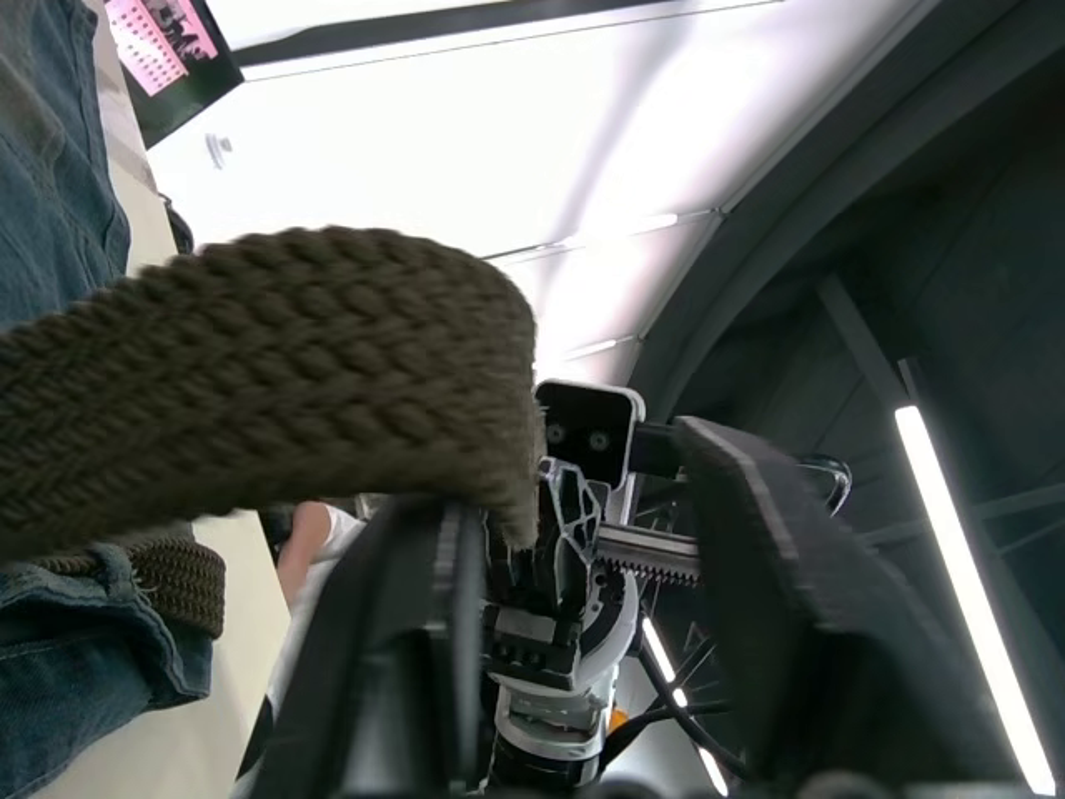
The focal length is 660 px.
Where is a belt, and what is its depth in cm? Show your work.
Location: (252, 383)
Edges: (255, 235), (271, 503)
Span in the image = sqrt((271 - 255)^2 + (503 - 235)^2) = 268 px
Real span ≈ 3.2 cm
Distance = focal length * real span / span in the image = 660 * 3.2 / 268 = 7.9 cm
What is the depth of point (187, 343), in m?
0.078
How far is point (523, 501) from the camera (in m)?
0.082
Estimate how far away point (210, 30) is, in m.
0.904
